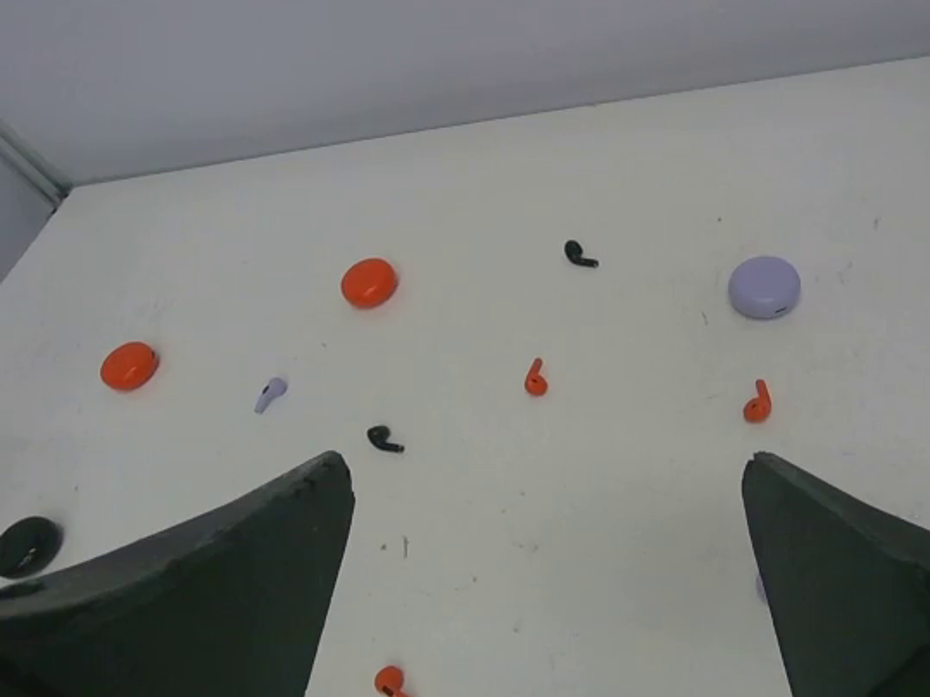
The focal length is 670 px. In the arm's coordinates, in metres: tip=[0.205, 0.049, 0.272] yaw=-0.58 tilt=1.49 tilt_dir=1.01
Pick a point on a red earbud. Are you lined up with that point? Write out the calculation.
Red earbud: pixel (395, 687)
Where the gripper would land if it went straight down: (673, 692)
Offset right in the picture ≈ -0.160 m
Offset up in the picture ≈ 0.007 m
Picture right, in the arm's axes = (cos(yaw), sin(yaw)) = (cos(-0.58), sin(-0.58)) = (0.836, -0.548)
Picture up, in the arm's axes = (-sin(yaw), cos(yaw)) = (0.548, 0.836)
Move = offset right · picture right + offset up · picture up = -0.160 · (0.836, -0.548) + 0.007 · (0.548, 0.836) = (-0.130, 0.094) m
New position = tip + move = (0.205, 0.049) + (-0.130, 0.094) = (0.075, 0.143) m
Length of the move = √((-0.130)² + 0.094²) = 0.160 m
Lined up (within 0.02 m)? 0.160 ≥ 0.02, so no
